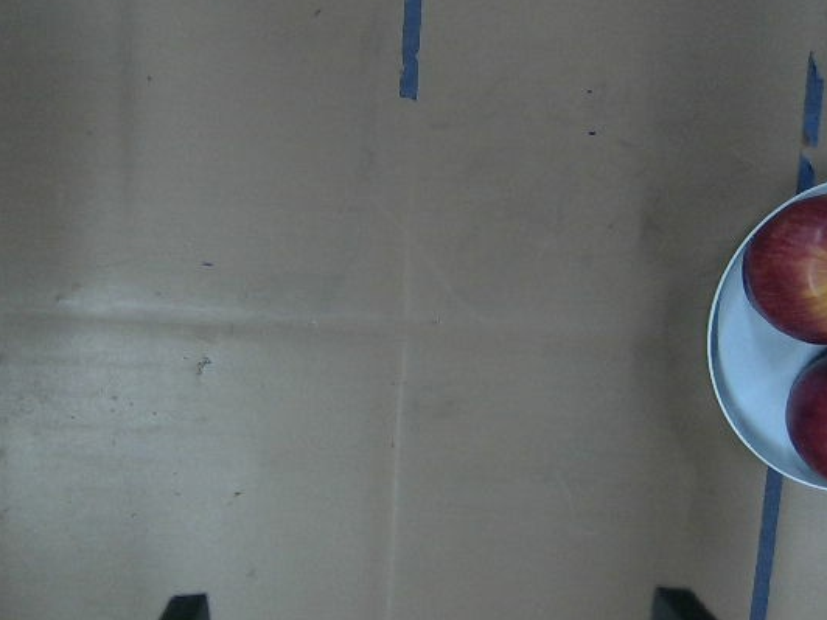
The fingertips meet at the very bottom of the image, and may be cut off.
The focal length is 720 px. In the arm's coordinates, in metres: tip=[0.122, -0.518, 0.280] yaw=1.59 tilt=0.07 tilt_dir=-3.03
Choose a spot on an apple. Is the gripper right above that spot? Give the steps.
Apple: pixel (807, 255)
Spot straight below the gripper: (400, 430)
Offset right in the image ≈ 0.201 m
Offset up in the image ≈ 0.093 m
Image right, in the arm's axes = (cos(yaw), sin(yaw)) = (cos(1.59), sin(1.59)) = (-0.019, 1.000)
Image up, in the arm's axes = (-sin(yaw), cos(yaw)) = (-1.000, -0.019)
Move = offset right * image right + offset up * image up = 0.201 * (-0.019, 1.000) + 0.093 * (-1.000, -0.019) = (-0.097, 0.199) m
Goal = tip + move = (0.122, -0.518) + (-0.097, 0.199) = (0.025, -0.319) m
Distance to move = sqrt((-0.097)^2 + 0.199^2) = 0.221 m
Lined up (within 0.02 m)? 0.221 >= 0.02, so no
